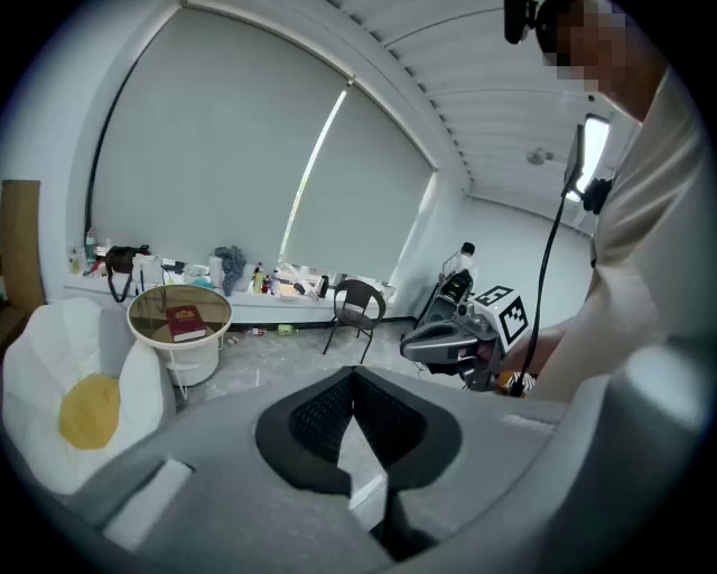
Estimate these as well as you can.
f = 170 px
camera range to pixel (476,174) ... 2.26 m
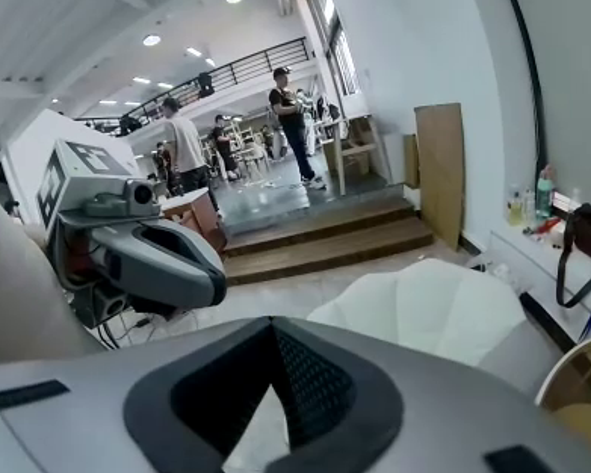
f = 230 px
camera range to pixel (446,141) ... 1.36 m
